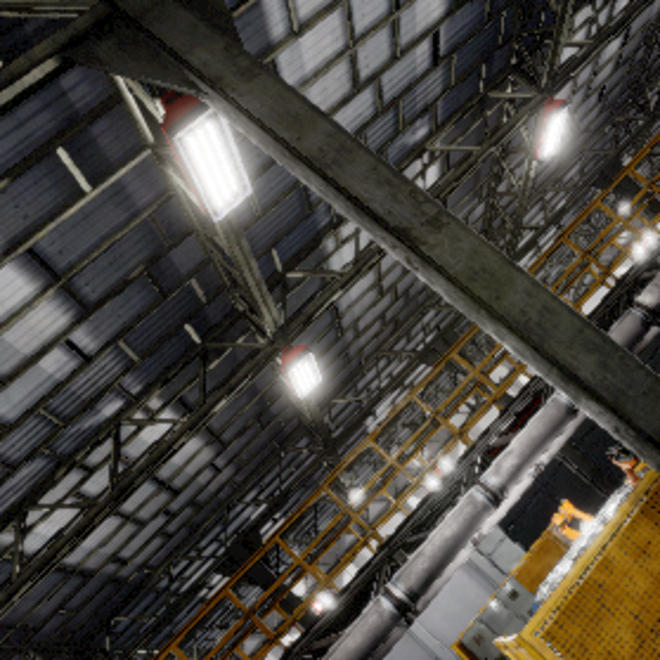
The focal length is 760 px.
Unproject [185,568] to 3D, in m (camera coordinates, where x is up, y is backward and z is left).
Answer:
(-6.68, -21.96, 3.79)

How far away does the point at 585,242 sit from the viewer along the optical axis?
3238 cm

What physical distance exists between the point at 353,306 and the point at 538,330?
43.0 feet

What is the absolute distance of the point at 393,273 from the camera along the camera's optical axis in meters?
19.0

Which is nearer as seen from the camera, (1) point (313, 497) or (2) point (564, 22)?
(1) point (313, 497)

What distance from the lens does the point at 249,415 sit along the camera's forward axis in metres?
18.2

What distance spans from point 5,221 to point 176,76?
359 centimetres

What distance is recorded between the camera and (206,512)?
2035cm

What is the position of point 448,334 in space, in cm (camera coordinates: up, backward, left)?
(-17, -2176, -354)

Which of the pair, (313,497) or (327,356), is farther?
(327,356)

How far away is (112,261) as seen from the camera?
11.0 m

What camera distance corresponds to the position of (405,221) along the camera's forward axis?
18.5 ft

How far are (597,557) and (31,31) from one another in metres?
7.05

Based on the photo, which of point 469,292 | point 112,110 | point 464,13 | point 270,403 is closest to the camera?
point 469,292

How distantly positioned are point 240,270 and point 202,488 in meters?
8.96

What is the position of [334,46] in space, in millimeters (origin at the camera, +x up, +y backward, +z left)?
(4087, -11313, -166)

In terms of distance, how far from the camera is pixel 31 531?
14.2 m

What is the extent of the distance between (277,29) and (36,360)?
545cm

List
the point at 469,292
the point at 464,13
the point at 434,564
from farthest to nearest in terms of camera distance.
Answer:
the point at 464,13, the point at 434,564, the point at 469,292

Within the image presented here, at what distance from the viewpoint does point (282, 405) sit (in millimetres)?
19343

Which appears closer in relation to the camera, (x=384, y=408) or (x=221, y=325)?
(x=221, y=325)

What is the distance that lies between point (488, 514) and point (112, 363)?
20.6ft

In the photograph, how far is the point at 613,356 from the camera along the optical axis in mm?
5043
